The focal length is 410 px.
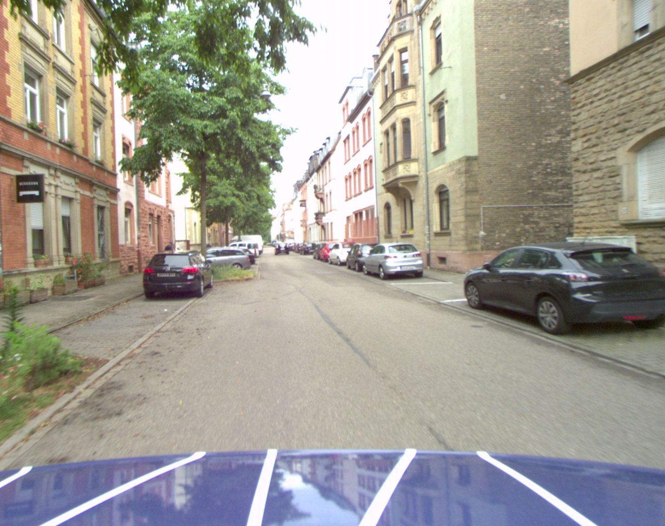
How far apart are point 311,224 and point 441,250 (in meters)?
47.9

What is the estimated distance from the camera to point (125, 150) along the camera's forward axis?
67.7 ft

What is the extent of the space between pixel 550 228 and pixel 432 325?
10872mm

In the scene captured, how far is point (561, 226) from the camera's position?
56.9 feet

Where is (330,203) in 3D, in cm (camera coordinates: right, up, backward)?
(-62, 697, -4790)

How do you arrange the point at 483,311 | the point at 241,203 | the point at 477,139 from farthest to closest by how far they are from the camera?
the point at 241,203 > the point at 477,139 > the point at 483,311

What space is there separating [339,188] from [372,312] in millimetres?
36826

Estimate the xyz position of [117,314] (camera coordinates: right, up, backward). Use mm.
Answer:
(-5638, -1353, -10000)

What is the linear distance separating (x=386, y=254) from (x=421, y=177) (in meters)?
5.75

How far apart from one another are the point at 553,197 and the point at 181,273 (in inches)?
563

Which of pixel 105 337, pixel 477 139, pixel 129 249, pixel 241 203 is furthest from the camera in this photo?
pixel 241 203

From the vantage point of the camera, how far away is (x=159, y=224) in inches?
1044

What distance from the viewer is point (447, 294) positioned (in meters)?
13.1

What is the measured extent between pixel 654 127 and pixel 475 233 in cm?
790

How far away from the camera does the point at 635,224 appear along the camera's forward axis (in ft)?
32.0

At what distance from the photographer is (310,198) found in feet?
214

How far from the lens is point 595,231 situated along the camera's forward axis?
10.7 metres

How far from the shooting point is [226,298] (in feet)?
42.1

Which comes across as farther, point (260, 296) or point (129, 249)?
point (129, 249)

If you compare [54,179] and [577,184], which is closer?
[577,184]

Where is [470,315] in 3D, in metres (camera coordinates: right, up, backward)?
(2.95, -1.15, -9.70)

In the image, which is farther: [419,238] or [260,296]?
[419,238]

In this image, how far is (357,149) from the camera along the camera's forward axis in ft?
111
